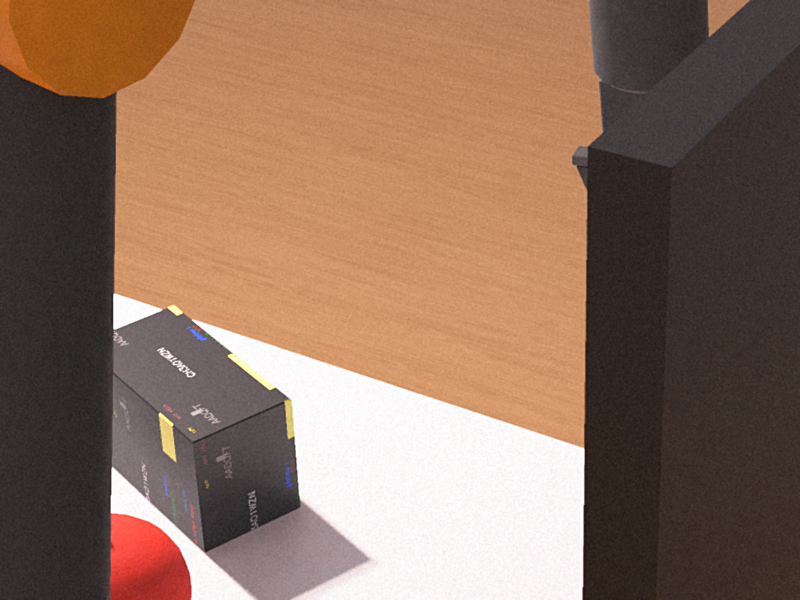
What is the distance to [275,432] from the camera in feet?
3.751

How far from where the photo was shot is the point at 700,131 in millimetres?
461

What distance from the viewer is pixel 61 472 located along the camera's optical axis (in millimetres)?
766

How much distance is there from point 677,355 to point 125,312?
0.909m

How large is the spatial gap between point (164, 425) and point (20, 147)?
1.453ft

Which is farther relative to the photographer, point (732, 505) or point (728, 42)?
point (732, 505)

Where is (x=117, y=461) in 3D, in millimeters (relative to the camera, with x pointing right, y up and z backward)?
(-161, -92, -1209)

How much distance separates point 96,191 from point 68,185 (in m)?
0.014

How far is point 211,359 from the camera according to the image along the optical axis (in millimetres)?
1175

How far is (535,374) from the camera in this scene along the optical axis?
8.657 feet

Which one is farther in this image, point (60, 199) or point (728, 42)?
point (60, 199)

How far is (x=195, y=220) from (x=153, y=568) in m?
1.971

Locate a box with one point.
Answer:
(200, 430)

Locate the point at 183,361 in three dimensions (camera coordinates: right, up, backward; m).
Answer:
(-0.120, -0.034, -1.174)

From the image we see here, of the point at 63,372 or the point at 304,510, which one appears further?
the point at 304,510

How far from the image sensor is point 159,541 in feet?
3.461

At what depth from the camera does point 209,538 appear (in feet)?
3.763

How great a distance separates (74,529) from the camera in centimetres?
77.9
